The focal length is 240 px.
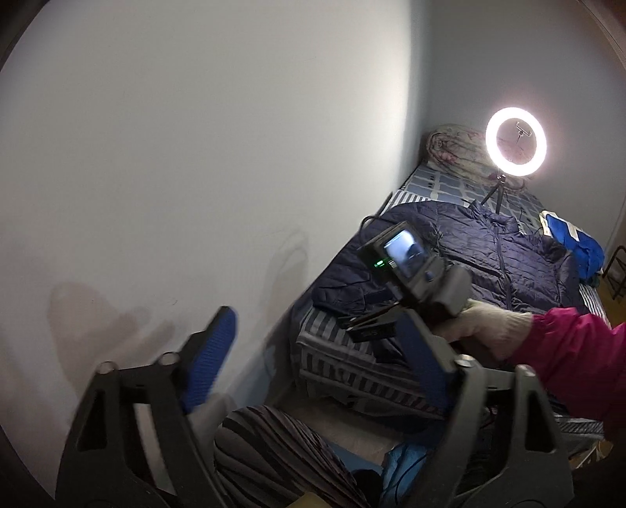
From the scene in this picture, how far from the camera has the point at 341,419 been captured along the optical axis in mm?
504

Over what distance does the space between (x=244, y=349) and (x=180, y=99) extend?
33.6cm

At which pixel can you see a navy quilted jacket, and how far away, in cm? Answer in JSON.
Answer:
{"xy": [488, 253], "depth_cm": 53.7}

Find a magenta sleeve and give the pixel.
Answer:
[578, 358]

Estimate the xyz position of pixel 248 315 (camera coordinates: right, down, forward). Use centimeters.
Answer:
(-9.0, 9.6, 31.8)

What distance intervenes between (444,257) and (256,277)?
1.413 feet

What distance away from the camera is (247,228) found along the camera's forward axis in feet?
0.858

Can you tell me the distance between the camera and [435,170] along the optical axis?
128.2 centimetres

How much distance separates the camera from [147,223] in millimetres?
151

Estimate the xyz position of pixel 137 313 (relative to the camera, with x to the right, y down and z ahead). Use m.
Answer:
(-0.151, 0.057, 0.161)

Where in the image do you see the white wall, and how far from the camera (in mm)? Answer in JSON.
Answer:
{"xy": [176, 157], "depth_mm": 155}

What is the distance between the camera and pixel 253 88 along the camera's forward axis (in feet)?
0.623

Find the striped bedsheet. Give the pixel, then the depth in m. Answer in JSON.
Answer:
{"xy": [340, 358], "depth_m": 0.354}

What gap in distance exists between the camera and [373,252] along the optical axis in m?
0.239

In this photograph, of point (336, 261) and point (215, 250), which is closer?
point (215, 250)

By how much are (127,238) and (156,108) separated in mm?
96

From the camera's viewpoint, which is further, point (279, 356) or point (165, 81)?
point (279, 356)

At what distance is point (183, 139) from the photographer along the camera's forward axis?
6.04 inches

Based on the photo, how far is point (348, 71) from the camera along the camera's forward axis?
32.5 cm

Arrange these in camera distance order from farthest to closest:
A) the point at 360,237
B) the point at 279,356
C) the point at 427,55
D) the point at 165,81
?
the point at 427,55 > the point at 360,237 > the point at 279,356 > the point at 165,81

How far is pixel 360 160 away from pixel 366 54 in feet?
0.783

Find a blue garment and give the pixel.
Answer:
[574, 241]

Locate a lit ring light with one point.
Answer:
[516, 141]
